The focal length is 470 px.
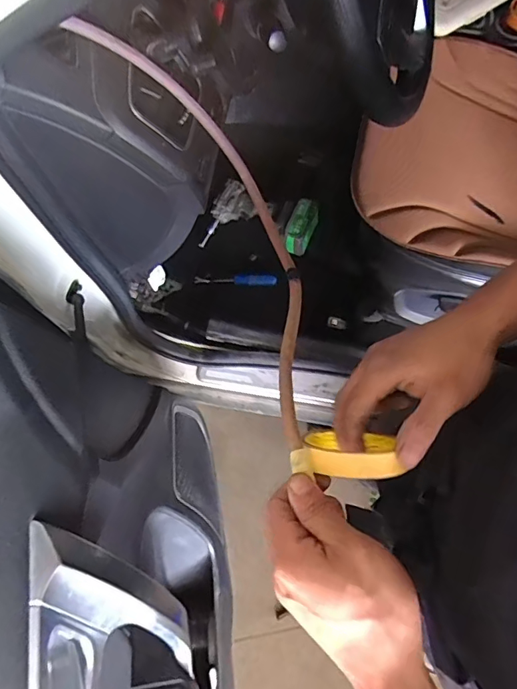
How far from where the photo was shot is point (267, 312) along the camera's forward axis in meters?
1.153

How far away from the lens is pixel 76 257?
64.4 centimetres

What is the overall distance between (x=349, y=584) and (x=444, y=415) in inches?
5.26

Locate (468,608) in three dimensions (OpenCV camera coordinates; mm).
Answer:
(138, 173, 307)

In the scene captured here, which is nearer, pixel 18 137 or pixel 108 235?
pixel 18 137

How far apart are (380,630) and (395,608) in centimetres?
1.5

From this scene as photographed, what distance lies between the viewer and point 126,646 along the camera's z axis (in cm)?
52.2

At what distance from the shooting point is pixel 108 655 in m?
0.511

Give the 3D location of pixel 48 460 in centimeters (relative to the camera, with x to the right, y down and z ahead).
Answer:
(-16.7, 9.3, 39.2)

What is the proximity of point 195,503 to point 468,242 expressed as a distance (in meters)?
0.621

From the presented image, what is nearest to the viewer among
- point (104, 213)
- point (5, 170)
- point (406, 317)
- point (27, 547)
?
point (27, 547)

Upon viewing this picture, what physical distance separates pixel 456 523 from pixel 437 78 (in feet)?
2.750

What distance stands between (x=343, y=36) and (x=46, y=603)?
0.550 metres

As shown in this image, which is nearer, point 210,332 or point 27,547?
point 27,547

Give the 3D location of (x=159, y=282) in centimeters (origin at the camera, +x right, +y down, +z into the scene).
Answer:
(-19.4, -12.4, 94.1)

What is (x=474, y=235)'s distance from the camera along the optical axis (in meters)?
0.799

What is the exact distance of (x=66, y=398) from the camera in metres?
0.450

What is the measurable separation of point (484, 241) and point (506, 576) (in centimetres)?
65.6

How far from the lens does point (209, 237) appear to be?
44.83 inches

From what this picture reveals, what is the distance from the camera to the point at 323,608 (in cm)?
28.1

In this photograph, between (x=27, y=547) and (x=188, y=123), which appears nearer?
(x=27, y=547)

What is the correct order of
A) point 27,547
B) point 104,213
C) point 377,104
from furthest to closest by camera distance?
point 104,213 > point 377,104 > point 27,547

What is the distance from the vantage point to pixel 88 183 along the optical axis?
542 millimetres
